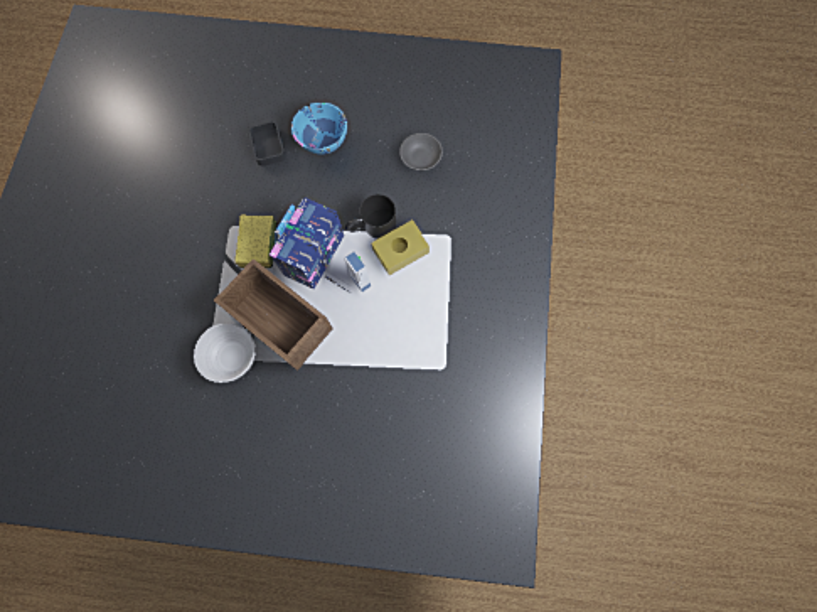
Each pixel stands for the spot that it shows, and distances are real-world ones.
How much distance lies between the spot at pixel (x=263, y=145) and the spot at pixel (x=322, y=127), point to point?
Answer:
132 mm
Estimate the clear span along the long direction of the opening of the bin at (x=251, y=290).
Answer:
164 mm
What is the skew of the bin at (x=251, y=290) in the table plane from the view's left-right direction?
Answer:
39°
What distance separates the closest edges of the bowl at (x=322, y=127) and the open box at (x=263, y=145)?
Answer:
37 mm
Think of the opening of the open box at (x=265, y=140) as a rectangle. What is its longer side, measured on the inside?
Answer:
80 mm
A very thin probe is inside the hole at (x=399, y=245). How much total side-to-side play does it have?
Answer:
33 mm
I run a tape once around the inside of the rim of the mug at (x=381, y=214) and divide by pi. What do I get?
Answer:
68 mm
